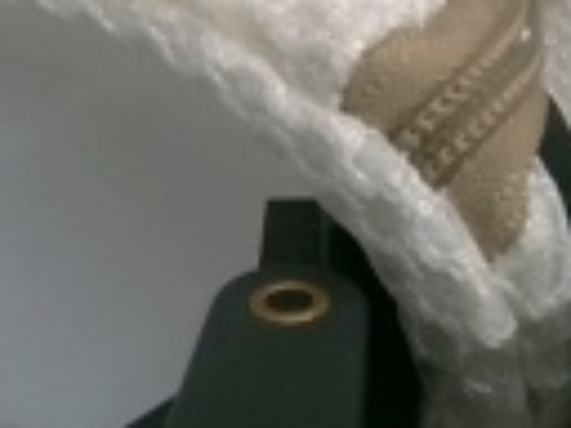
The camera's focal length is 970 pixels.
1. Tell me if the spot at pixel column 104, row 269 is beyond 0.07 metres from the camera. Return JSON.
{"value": true}
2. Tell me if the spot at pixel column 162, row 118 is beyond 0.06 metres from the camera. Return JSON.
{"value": true}
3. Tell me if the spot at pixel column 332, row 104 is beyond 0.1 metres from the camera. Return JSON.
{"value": false}
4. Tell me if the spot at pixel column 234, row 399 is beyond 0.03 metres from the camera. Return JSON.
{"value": true}
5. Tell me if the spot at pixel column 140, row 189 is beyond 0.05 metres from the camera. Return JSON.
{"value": true}
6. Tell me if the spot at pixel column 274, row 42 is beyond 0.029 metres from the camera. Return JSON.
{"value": true}
